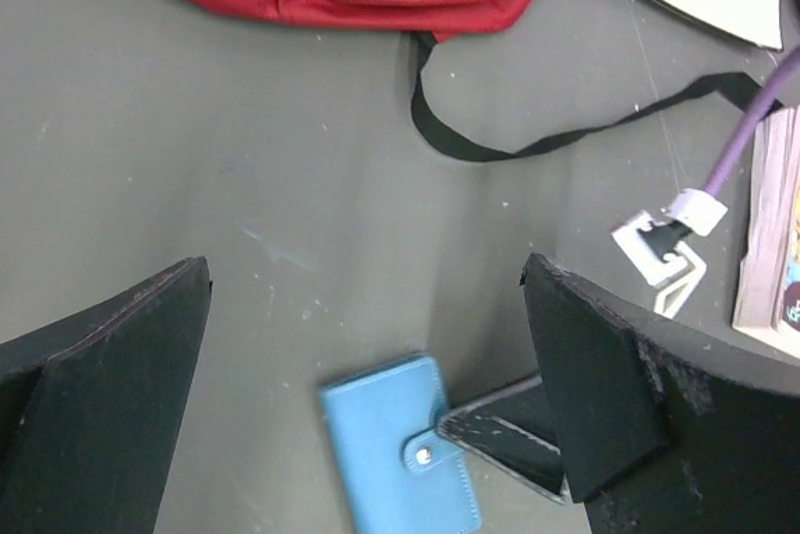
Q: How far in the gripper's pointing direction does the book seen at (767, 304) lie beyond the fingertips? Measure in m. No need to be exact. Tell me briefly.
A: That'd be 0.12 m.
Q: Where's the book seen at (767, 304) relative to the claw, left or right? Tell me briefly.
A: For the book seen at (767, 304), it's right.
